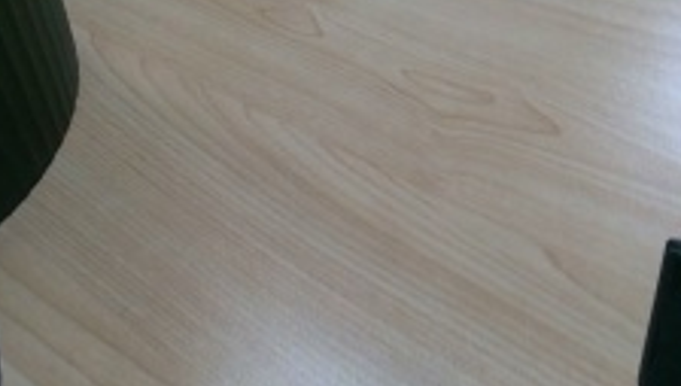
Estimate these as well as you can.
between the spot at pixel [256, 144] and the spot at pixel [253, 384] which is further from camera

spot at pixel [256, 144]

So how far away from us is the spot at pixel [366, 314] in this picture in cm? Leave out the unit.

19.9

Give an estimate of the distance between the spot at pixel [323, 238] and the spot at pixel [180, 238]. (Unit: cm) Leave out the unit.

4.7

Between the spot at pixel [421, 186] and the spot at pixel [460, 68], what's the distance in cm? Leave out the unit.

6.1

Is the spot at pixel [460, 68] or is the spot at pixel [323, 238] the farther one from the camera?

spot at pixel [460, 68]

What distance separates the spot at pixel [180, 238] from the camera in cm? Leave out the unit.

21.3

